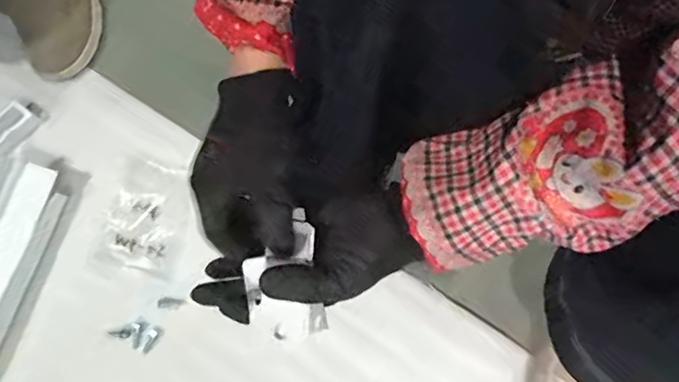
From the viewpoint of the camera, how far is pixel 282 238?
0.344 meters

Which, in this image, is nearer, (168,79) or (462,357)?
(462,357)

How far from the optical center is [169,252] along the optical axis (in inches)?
23.04

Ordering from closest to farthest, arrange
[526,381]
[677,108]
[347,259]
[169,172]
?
[677,108] < [347,259] < [526,381] < [169,172]

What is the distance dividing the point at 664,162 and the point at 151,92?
28.12 inches

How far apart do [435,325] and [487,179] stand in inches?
12.98

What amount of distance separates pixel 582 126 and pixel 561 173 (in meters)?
0.032

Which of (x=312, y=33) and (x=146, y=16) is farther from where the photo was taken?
(x=146, y=16)

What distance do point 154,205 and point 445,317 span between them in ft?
1.207

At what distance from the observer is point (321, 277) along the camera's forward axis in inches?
12.73

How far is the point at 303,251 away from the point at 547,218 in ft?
0.523

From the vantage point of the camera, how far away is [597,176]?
0.274 meters

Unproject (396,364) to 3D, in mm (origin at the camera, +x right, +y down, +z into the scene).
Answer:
(66, 201, 571)

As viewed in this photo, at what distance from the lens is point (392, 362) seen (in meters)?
0.572

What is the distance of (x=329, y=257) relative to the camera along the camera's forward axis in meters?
0.334

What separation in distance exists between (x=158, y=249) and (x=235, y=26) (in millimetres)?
366

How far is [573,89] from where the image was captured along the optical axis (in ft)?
0.918

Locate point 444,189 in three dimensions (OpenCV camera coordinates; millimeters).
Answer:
(66, -1, 309)

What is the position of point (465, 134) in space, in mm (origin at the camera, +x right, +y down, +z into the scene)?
(89, -39, 349)

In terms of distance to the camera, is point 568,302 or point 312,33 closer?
point 312,33

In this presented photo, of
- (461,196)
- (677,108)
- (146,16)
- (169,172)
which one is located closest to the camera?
(677,108)

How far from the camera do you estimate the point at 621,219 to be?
0.286 meters

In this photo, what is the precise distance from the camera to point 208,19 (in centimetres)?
30.9
